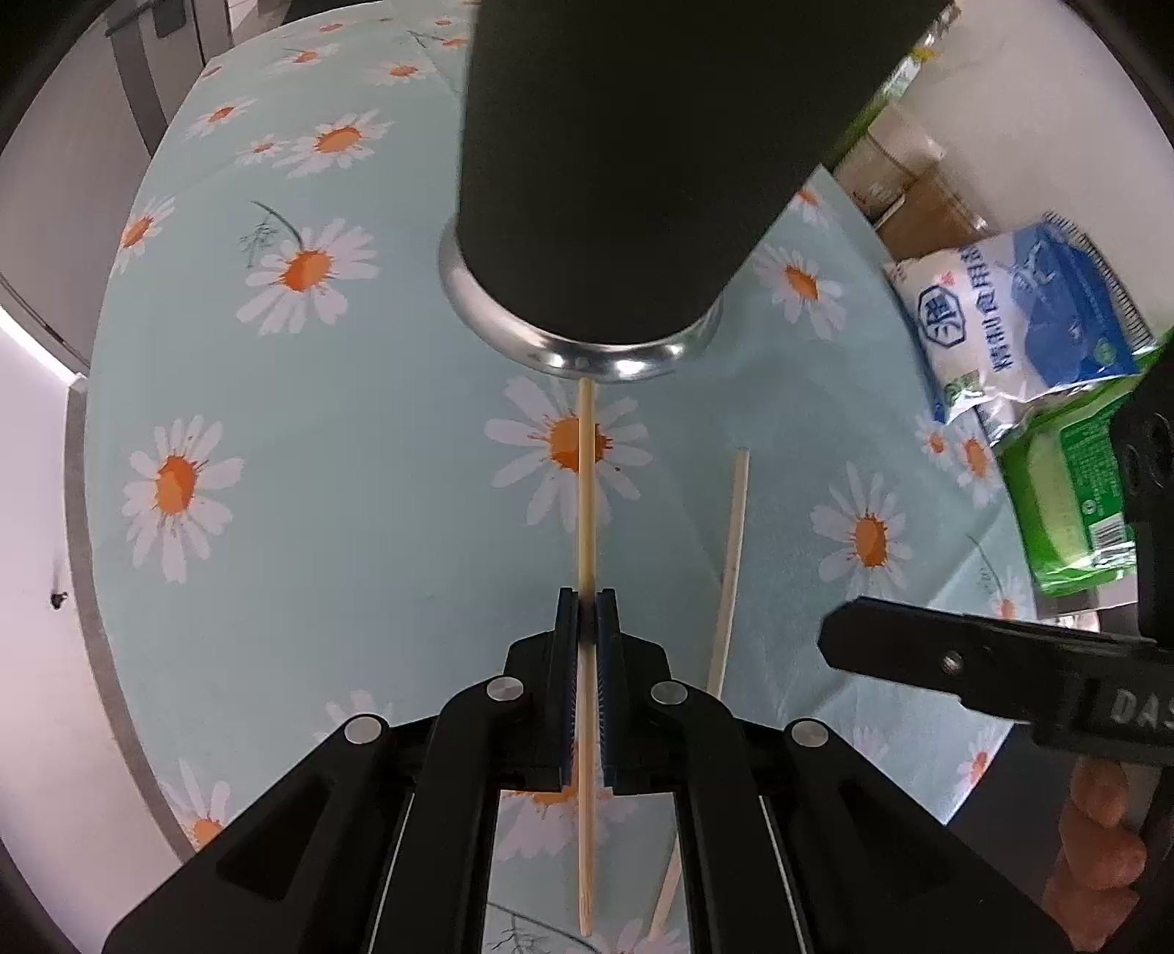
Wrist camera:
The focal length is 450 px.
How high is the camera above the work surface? about 13.7 cm
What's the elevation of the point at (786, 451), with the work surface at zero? about 0.0 cm
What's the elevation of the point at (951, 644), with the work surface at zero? about 7.4 cm
